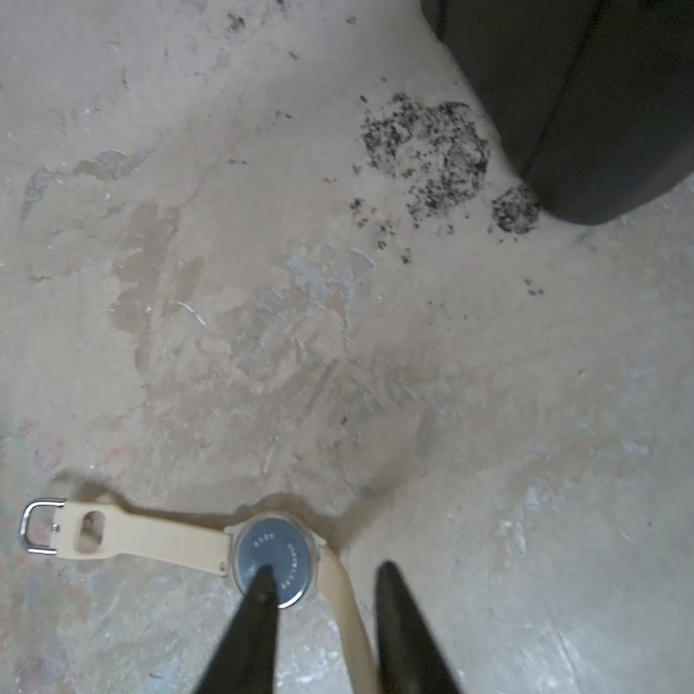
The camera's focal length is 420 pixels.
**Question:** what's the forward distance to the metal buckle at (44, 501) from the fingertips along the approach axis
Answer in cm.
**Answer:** 6.0 cm

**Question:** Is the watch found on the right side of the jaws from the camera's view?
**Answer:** no

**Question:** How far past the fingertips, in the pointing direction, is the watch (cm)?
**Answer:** 4.7 cm

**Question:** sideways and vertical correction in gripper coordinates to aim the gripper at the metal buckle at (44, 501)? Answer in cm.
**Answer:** 11.1 cm left, 3.7 cm down

